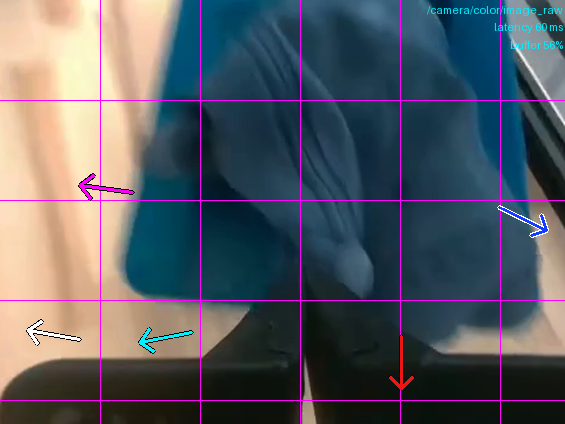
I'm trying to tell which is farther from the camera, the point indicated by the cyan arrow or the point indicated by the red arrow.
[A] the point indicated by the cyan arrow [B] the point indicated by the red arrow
[A] the point indicated by the cyan arrow

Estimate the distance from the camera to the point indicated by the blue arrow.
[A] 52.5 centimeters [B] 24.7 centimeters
[B] 24.7 centimeters

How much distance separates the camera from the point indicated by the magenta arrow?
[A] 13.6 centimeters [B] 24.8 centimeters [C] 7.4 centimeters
[B] 24.8 centimeters

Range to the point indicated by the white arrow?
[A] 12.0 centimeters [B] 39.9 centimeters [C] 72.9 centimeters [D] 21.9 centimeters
[D] 21.9 centimeters

